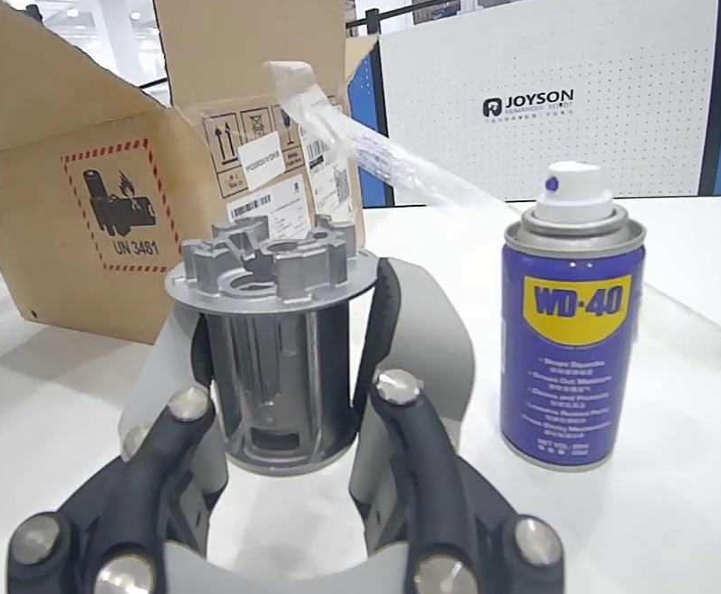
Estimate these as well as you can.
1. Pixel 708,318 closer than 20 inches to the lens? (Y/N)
Y.
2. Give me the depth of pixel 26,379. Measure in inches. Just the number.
11.6
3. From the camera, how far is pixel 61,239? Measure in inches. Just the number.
11.9
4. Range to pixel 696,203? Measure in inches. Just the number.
17.4
